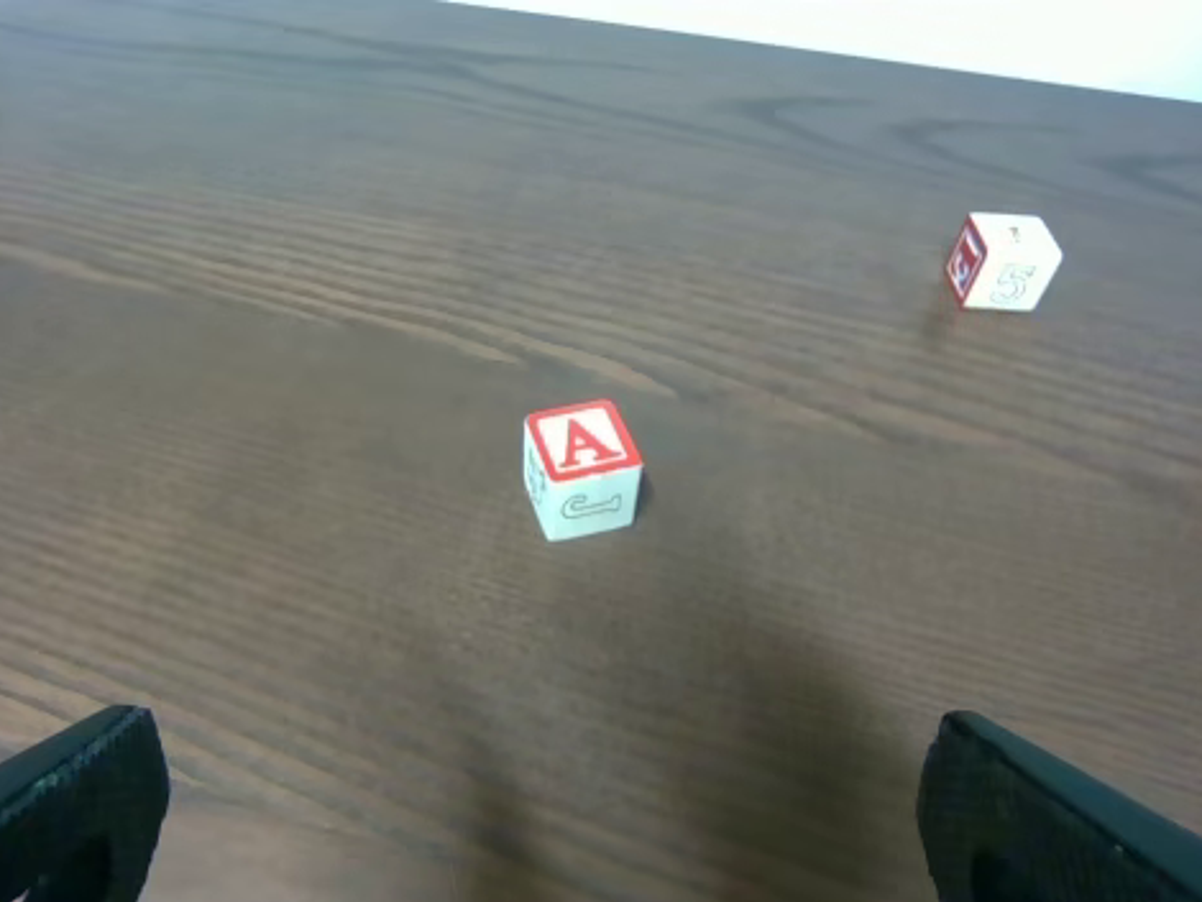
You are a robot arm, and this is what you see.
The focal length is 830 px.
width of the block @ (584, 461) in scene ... 38 millimetres
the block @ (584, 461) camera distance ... 252 millimetres
